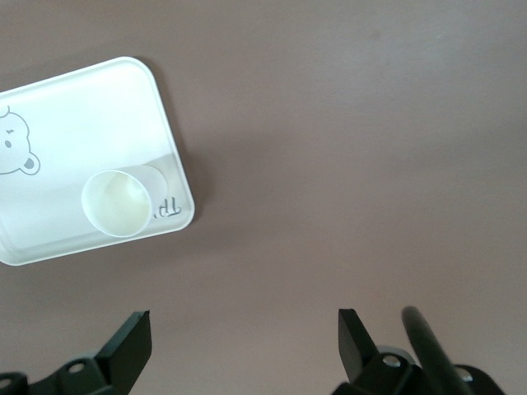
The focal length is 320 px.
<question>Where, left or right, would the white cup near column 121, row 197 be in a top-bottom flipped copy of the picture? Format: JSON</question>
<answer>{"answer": "left"}</answer>
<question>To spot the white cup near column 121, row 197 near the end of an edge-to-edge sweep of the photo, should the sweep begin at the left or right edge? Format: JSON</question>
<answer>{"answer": "right"}</answer>
